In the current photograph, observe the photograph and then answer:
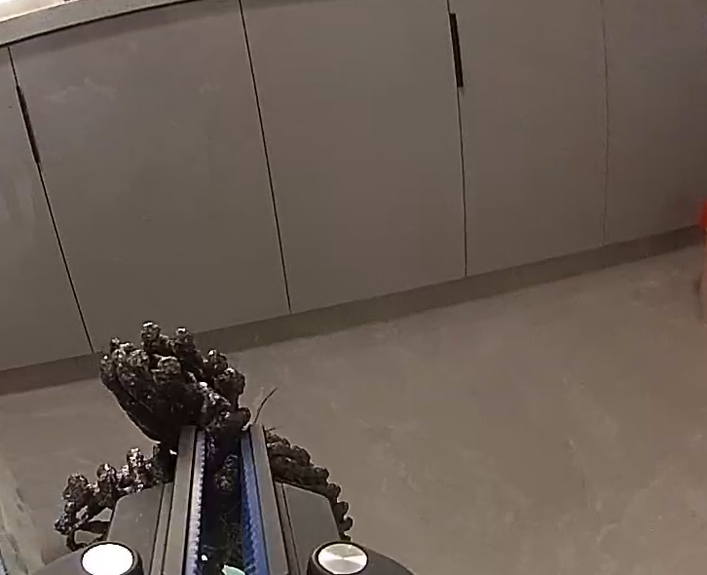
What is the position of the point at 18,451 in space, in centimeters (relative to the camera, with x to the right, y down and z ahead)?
(-64.0, 32.6, 100.9)

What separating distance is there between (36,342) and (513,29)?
1.186m

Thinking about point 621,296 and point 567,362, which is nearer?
point 567,362

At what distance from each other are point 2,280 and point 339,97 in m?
0.751

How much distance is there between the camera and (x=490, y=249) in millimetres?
1336

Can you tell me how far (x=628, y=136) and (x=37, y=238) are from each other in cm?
133.7

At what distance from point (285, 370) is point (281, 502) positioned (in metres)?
1.133

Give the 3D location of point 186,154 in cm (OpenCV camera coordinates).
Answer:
(-30.0, -24.6, 105.5)

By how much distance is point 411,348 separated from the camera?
4.113ft

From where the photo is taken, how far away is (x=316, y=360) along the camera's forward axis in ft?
4.068

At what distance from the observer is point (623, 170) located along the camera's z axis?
1356 mm

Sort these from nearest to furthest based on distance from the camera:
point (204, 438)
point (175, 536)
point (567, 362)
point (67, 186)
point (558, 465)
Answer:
point (175, 536)
point (204, 438)
point (558, 465)
point (67, 186)
point (567, 362)

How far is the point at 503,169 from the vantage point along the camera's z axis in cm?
126.0

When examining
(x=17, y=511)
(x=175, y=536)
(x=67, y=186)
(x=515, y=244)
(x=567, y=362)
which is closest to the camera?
(x=175, y=536)

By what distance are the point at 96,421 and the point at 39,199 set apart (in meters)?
0.453

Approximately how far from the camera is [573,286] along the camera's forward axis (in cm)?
143.2

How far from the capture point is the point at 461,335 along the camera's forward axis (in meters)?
1.284

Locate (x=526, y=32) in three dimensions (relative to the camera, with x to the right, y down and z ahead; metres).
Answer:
(0.382, -0.518, 1.143)

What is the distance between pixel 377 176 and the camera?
118.3 centimetres

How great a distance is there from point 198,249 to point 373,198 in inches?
14.28

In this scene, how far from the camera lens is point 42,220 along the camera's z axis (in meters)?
1.021

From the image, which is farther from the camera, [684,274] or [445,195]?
[684,274]

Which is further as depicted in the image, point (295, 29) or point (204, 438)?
point (295, 29)
